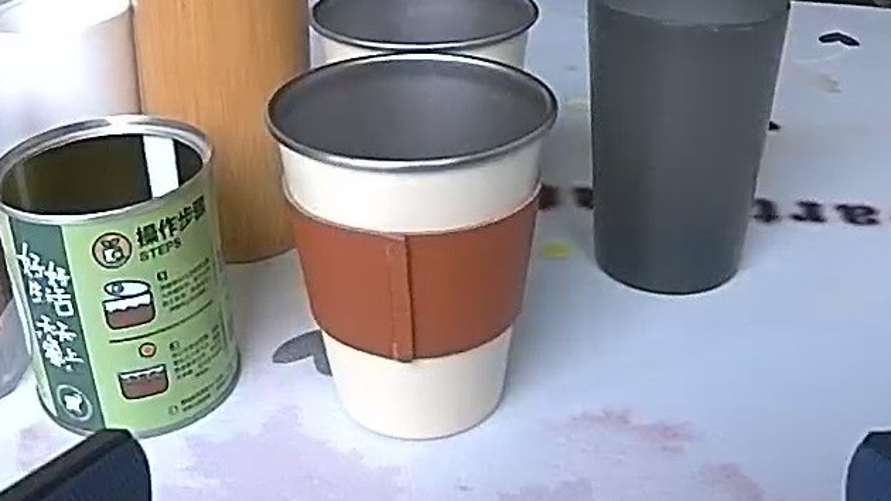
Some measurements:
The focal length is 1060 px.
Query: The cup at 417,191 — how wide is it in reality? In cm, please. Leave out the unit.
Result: 6.8
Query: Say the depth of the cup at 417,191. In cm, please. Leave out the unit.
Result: 27.4
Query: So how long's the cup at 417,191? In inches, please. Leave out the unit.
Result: 4.6
